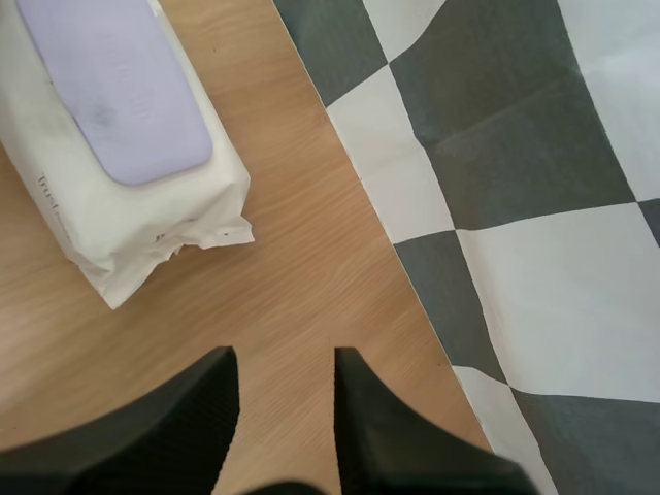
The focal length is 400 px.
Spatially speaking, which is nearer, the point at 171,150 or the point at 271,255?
the point at 171,150

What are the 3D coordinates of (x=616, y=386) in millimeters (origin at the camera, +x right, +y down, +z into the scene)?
(210, 100, 292)

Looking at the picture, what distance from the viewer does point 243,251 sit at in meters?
0.334

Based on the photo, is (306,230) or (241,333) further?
(306,230)

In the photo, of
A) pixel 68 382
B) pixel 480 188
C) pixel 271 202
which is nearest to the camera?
pixel 68 382

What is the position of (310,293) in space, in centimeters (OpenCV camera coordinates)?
(-2.0, 3.8, 36.3)

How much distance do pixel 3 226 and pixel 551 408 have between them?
0.439 metres

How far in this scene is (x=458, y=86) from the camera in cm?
28.1

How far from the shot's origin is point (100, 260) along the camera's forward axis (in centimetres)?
22.2

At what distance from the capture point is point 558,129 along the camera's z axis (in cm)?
23.0

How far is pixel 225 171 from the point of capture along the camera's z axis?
263 millimetres

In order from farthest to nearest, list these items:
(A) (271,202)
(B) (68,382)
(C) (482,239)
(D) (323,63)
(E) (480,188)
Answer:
(D) (323,63) > (A) (271,202) > (C) (482,239) > (E) (480,188) > (B) (68,382)

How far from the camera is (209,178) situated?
0.258 meters

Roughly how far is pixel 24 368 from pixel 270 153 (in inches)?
9.46

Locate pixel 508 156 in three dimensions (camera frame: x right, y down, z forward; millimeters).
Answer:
(119, -64, 267)

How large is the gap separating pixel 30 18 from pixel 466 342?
0.416 metres

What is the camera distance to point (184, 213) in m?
0.251

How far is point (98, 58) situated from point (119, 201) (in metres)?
0.080

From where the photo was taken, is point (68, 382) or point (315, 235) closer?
point (68, 382)

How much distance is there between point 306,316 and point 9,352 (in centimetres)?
20.9

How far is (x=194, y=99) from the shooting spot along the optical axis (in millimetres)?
253

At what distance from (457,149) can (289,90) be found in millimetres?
173

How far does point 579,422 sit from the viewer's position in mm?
333
